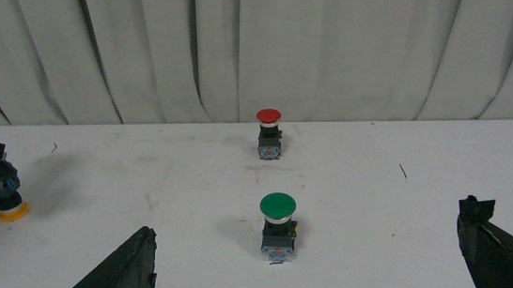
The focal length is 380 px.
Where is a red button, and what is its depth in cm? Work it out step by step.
Pixel: (269, 115)
Opposite edges: (256, 116), (280, 116)
Size in pixels = 280 − 256 = 24 px
Actual size ≈ 3.6 cm
Distance from the camera = focal length × actual size ÷ size in pixels = 380 × 3.6 ÷ 24 = 57.0 cm
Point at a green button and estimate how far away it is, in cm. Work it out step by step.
Pixel: (277, 205)
Opposite edges: (260, 205), (295, 205)
Size in pixels = 295 − 260 = 35 px
Actual size ≈ 3.7 cm
Distance from the camera = focal length × actual size ÷ size in pixels = 380 × 3.7 ÷ 35 = 40.2 cm
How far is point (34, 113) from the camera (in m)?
0.710
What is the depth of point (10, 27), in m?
0.606
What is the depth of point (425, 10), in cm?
58.1
